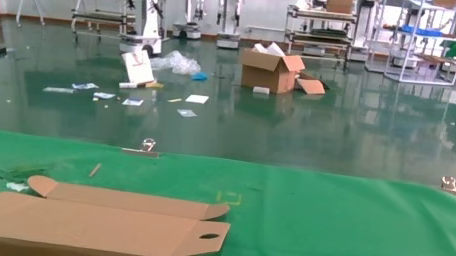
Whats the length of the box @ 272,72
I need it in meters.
0.556 m
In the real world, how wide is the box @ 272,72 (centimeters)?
34.3 cm
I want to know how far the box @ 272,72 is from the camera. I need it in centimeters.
398.9 cm
